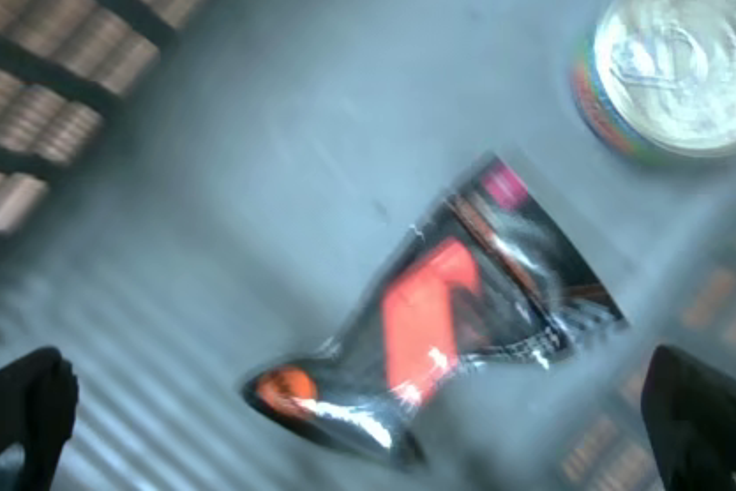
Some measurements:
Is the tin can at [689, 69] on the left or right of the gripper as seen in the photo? right
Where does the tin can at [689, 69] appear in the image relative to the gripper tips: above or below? above
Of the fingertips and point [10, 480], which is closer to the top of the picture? the fingertips
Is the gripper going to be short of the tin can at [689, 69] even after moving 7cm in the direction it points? yes
